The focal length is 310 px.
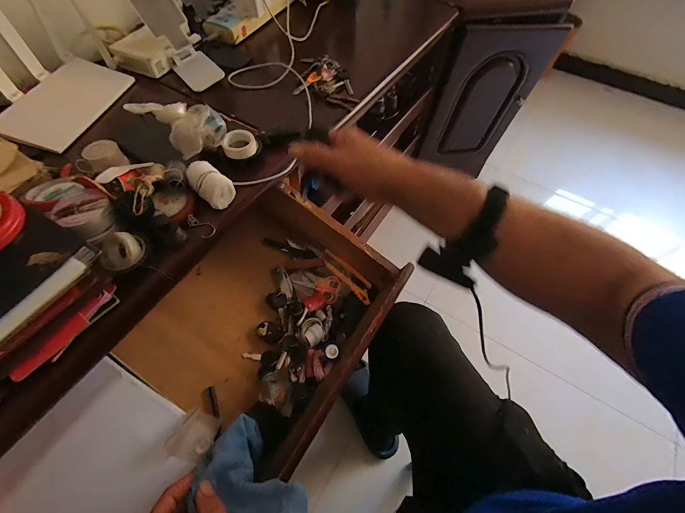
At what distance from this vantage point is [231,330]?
527 mm

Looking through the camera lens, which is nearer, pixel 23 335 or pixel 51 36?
pixel 23 335

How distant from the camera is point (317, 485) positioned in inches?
32.45

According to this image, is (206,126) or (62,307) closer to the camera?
(62,307)

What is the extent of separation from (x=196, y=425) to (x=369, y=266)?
37.1 cm

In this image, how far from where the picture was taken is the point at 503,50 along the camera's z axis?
0.937 m

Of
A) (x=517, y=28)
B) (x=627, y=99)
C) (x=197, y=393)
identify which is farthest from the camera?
(x=627, y=99)

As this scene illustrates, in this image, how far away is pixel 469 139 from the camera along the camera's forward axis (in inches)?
47.86

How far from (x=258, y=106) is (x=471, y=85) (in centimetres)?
72.8

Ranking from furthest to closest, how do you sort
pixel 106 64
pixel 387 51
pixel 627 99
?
pixel 627 99
pixel 387 51
pixel 106 64

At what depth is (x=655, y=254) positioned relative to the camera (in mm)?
1679

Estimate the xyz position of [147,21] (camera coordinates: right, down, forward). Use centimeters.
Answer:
(-32.7, -39.5, 52.1)

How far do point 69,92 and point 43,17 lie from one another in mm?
109

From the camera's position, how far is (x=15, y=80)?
1.633ft

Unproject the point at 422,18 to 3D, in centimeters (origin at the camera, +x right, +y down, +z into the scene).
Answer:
(32.8, -97.4, 126.8)

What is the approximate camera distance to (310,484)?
822mm

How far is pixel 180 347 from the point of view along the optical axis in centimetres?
49.7

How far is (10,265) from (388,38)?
1470mm

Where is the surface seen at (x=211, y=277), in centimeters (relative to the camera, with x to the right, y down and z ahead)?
(-23.3, 3.7, 55.2)

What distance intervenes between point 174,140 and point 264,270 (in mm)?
259

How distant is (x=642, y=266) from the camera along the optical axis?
28.9 cm

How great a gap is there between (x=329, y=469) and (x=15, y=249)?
0.849 metres

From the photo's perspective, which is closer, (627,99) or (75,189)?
(75,189)
